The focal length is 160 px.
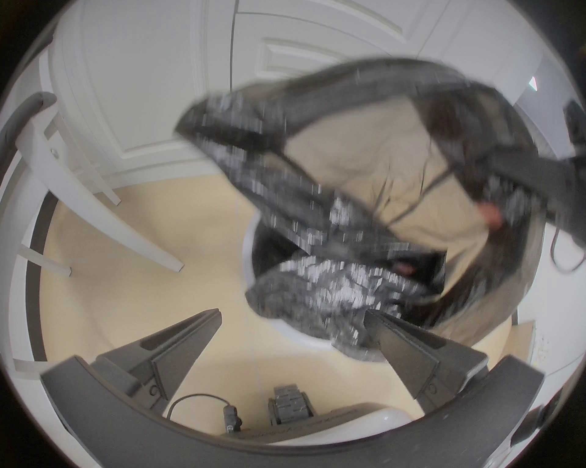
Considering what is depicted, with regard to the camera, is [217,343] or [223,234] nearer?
[217,343]

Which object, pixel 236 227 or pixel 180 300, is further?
pixel 236 227

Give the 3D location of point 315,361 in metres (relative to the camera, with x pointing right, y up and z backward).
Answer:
(0.057, -0.314, -0.327)

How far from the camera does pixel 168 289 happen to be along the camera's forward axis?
328 millimetres

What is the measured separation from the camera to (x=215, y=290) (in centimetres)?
35.8

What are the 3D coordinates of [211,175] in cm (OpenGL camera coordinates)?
(-27.7, 20.3, -48.6)

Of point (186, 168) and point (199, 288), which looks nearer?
point (199, 288)

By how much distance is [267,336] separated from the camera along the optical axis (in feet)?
1.103

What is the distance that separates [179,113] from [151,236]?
34.1cm

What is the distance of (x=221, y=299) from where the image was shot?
1.155 ft

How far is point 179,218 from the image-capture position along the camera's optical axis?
0.407 metres

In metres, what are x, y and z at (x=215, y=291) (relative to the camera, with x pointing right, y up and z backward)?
(-0.191, -0.140, -0.357)

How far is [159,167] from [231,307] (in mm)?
476

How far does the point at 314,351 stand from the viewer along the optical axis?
0.337m

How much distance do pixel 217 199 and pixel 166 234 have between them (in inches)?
7.25

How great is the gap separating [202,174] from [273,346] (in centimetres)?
55.8

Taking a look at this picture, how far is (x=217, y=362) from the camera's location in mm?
283

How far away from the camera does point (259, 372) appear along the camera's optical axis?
0.957ft

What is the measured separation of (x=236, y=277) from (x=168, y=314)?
202 millimetres

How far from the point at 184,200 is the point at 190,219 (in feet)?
0.252

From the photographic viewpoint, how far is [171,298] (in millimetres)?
322
